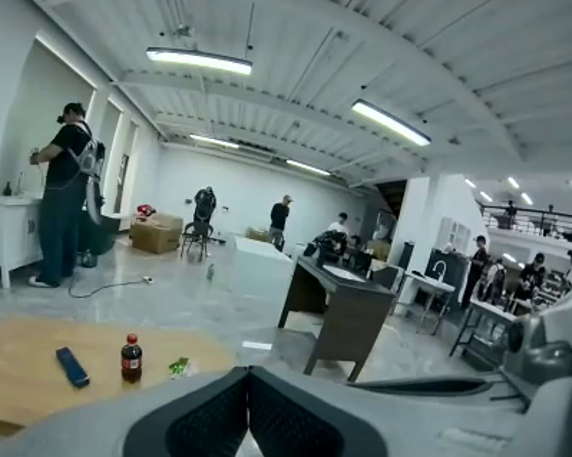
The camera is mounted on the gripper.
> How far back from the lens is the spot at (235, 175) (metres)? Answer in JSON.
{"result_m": 5.19}
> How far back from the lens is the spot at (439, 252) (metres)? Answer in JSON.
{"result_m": 3.50}
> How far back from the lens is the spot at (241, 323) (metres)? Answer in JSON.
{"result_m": 1.89}
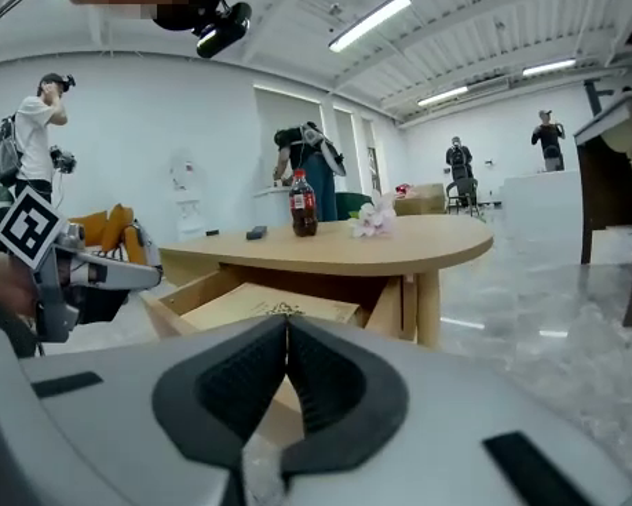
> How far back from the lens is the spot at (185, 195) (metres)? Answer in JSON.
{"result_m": 1.80}
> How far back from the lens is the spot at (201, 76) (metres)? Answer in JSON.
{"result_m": 1.87}
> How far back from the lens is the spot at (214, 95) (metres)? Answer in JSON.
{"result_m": 2.05}
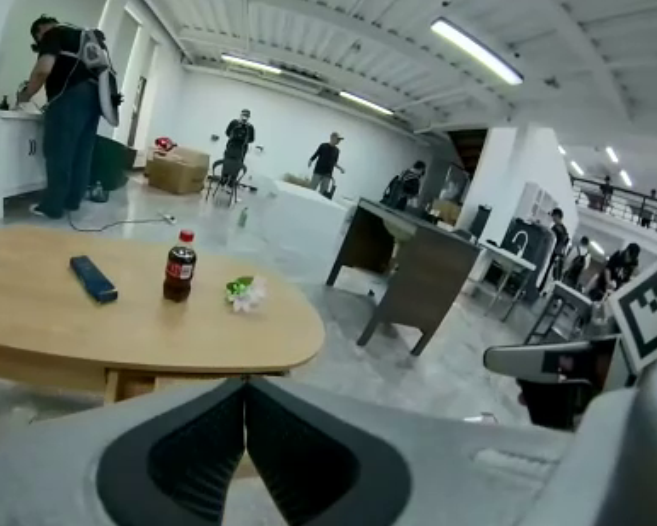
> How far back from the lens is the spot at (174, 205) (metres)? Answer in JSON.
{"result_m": 2.61}
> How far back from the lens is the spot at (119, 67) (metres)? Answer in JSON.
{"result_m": 2.35}
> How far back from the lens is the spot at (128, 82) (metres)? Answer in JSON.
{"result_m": 2.67}
